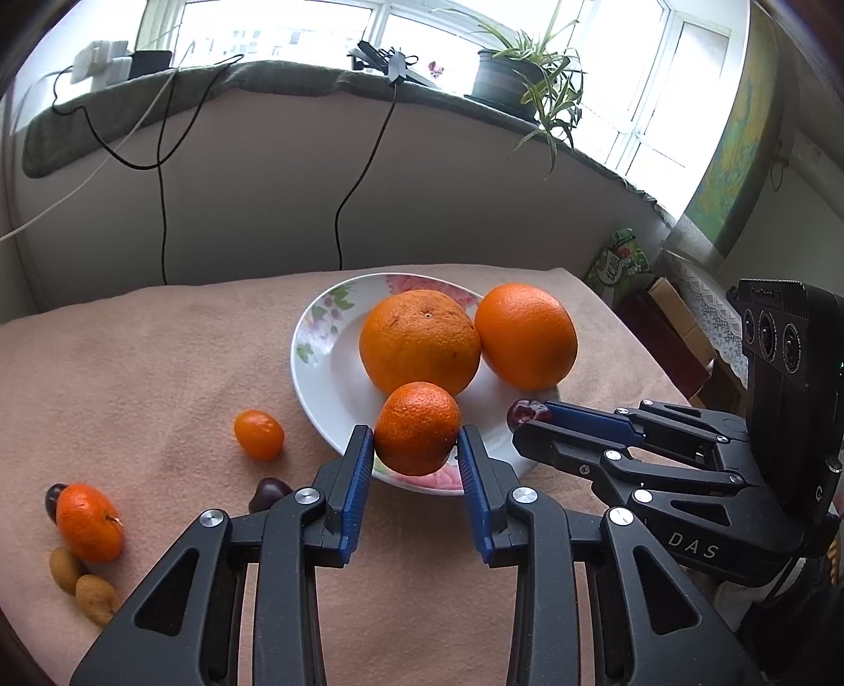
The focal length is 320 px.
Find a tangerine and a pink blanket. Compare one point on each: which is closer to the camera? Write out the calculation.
Tangerine: pixel (417, 425), depth ≈ 11.3 cm
Pink blanket: pixel (174, 379), depth ≈ 16.7 cm
Depths: 11.3 < 16.7
Answer: tangerine
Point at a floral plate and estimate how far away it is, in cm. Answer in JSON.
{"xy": [338, 396], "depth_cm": 17.9}
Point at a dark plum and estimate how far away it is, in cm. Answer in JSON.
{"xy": [270, 489], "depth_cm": 13.0}
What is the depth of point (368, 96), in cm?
29.0
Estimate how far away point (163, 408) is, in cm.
15.3
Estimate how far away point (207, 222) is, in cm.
30.7
